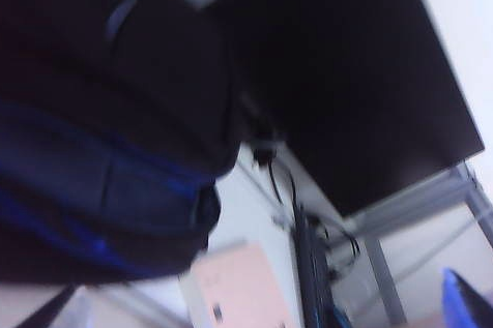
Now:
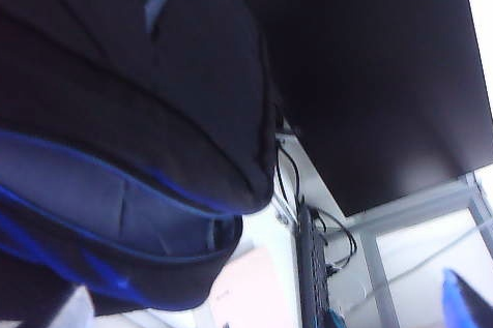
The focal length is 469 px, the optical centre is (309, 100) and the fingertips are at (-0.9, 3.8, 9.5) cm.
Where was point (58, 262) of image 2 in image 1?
[45, 227]
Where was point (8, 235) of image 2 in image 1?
[3, 205]
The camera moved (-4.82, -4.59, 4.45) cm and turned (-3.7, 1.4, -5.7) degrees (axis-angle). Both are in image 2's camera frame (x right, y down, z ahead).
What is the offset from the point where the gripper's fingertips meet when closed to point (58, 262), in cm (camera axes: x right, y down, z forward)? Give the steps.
Same point in image 1: (45, 227)
Lens distortion: small
With the camera's turn undone = (45, 227) rotated by (3.7, -1.4, 5.7) degrees = (24, 169)
Parallax in y = 169 − 262 = -93 px
Pixels from centre = 169 − 100 = 69 px
Depth = (focal length × move down − pixels from centre × move ahead) / parallax = (469 × (-4.59) − 69 × 4.45) / (-93) = (-2152.71 − 307.05) / (-93) = -2459.76 / (-93) = 26.4 cm
Right of the camera = (x − centre x) × depth / focal length = (58 − 309) × 26.4 / 469 = -14.1 cm
Down from the camera = (y − centre y) × depth / focal length = (262 − 100) × 26.4 / 469 = 9.1 cm
From the fingertips = (right, down, depth) − fingertips = (-14.1, 9.1, 26.4) − (-0.9, 3.8, 9.5) = (-13.2, 5.3, 16.9) cm
Between the fingers? no
